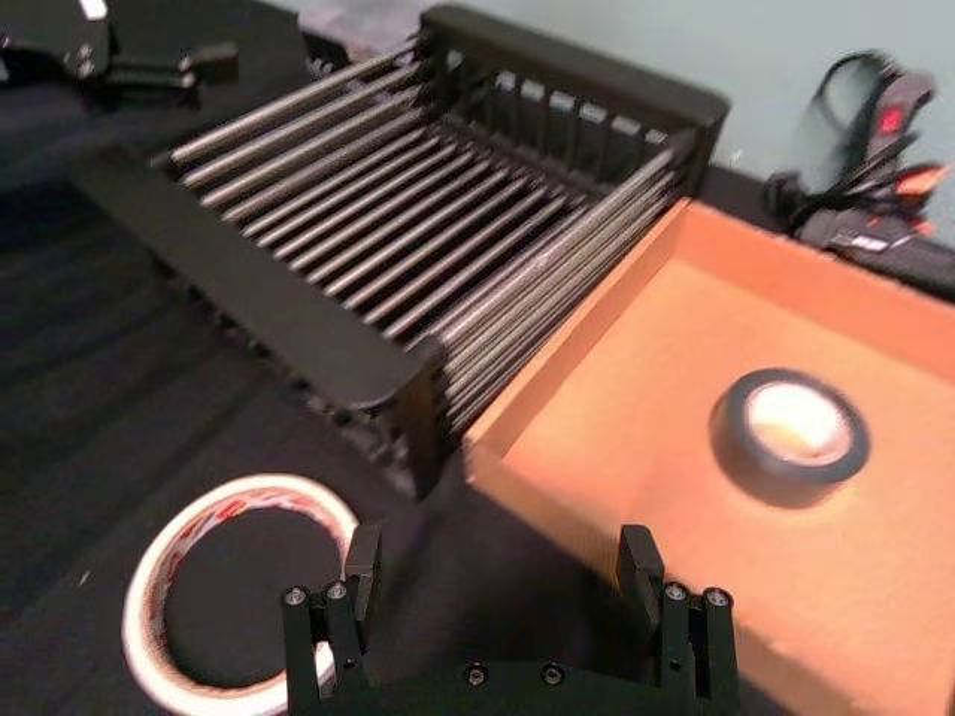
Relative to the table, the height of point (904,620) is 0.0 centimetres.
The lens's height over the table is 24.0 centimetres.
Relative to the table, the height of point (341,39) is 4.3 centimetres.
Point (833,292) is 2.4 centimetres above the table.
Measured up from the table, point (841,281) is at 3.2 centimetres.
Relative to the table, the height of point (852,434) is 3.0 centimetres.
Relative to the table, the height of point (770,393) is 2.4 centimetres.
